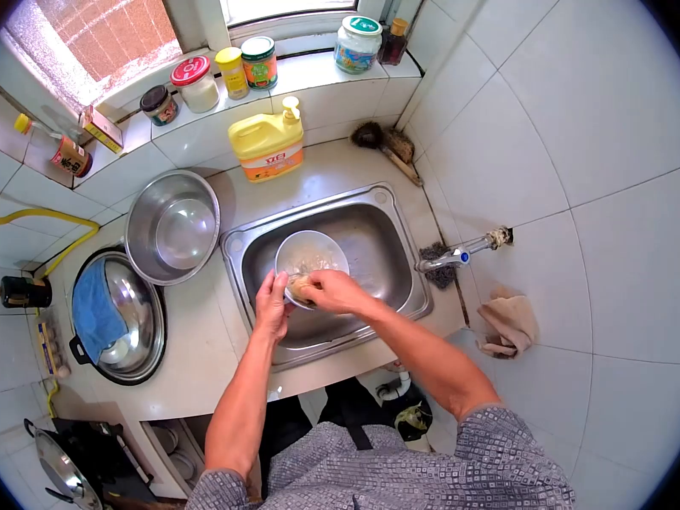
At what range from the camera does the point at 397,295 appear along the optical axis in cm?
73.6

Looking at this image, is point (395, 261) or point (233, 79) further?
point (395, 261)

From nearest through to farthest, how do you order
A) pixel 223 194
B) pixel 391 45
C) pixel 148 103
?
1. pixel 148 103
2. pixel 391 45
3. pixel 223 194

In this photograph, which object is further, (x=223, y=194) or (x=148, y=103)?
(x=223, y=194)

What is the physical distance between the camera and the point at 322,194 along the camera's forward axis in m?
0.64

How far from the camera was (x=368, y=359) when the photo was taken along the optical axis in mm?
644

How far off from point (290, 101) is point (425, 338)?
454mm

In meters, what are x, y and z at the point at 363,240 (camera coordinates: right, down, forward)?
(0.070, -0.042, 0.769)

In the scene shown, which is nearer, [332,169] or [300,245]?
[300,245]

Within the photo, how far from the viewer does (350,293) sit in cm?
43.6

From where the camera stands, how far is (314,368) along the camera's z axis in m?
0.62

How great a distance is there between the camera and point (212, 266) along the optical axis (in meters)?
0.59

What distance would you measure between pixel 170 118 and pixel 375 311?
1.682 ft

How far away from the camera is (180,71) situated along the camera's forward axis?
28.9 centimetres

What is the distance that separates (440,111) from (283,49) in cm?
35.4

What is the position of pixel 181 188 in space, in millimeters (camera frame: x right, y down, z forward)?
(-375, -160, 522)

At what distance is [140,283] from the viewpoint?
0.54 metres

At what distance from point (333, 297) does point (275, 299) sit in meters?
0.11

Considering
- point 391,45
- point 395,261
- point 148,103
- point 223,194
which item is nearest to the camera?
point 148,103

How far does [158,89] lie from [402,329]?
0.59 meters

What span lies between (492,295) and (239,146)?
1.974ft

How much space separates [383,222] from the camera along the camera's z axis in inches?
29.16

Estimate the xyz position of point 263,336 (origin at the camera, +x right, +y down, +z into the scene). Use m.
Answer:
(-0.144, 0.154, 0.462)
